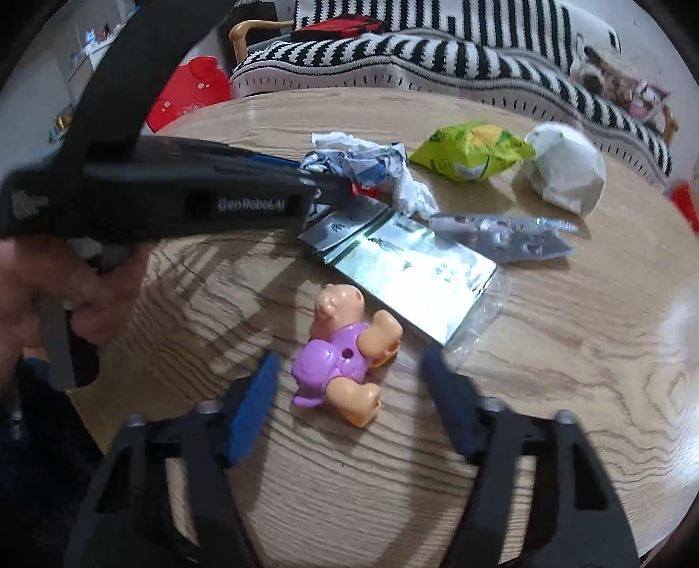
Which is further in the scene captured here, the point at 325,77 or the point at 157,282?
the point at 325,77

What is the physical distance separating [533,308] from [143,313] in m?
0.26

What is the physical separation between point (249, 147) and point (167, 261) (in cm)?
16.0

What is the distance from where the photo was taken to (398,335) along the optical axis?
0.354ft

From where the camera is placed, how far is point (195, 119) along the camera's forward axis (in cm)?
37.6

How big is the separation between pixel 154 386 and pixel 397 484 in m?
0.15

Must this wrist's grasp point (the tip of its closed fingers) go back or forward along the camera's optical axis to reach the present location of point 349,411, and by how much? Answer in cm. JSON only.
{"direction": "back", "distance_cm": 3.5}

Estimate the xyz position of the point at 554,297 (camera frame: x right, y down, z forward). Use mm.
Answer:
(127, 6, 133)

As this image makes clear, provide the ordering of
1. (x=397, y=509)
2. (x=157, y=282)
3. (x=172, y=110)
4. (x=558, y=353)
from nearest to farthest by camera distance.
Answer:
(x=397, y=509), (x=558, y=353), (x=157, y=282), (x=172, y=110)

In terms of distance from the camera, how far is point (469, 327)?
130 millimetres

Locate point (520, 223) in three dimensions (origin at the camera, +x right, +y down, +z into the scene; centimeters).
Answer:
(10.3, -3.9, 13.7)

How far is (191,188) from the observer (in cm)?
6.0

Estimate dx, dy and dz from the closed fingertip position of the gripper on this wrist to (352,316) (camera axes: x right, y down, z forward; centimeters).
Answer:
(0.0, -2.4, -1.5)

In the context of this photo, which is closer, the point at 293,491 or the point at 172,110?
the point at 293,491

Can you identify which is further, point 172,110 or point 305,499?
point 172,110

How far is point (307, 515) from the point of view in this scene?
0.286ft

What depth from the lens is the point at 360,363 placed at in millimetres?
105

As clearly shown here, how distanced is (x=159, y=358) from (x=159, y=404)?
0.100ft

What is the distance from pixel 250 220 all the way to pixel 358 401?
0.07 m

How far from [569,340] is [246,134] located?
0.38 metres

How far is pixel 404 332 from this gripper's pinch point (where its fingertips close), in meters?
0.03

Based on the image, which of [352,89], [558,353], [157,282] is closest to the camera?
[558,353]

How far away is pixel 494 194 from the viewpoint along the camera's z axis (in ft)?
0.60

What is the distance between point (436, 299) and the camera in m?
0.12

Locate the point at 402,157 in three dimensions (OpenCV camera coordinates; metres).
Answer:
(0.031, -0.078, 0.145)

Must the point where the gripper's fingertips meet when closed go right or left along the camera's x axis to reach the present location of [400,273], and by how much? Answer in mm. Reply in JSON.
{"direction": "right", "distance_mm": 24}

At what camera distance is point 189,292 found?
158 mm
